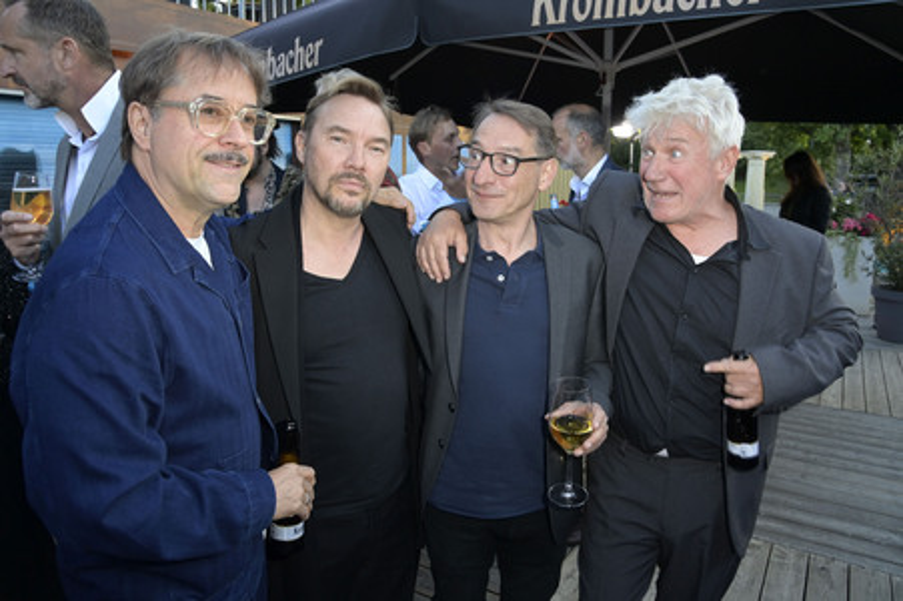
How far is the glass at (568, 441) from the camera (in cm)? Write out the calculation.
Edges: (571, 376), (570, 509)
Physical size ≈ 22.9 cm
Size in the image = √((571 - 570)² + (509 - 376)²) = 133 px
Focal length ≈ 600 px
Distance from the camera = focal length × physical size / size in the image = 600 × 22.9 / 133 = 103.3 cm
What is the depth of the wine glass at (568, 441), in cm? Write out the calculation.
Edges: (571, 376), (570, 509)
Physical size ≈ 22.9 cm
Size in the image = √((571 - 570)² + (509 - 376)²) = 133 px
Distance from the camera = focal length × physical size / size in the image = 600 × 22.9 / 133 = 103.3 cm
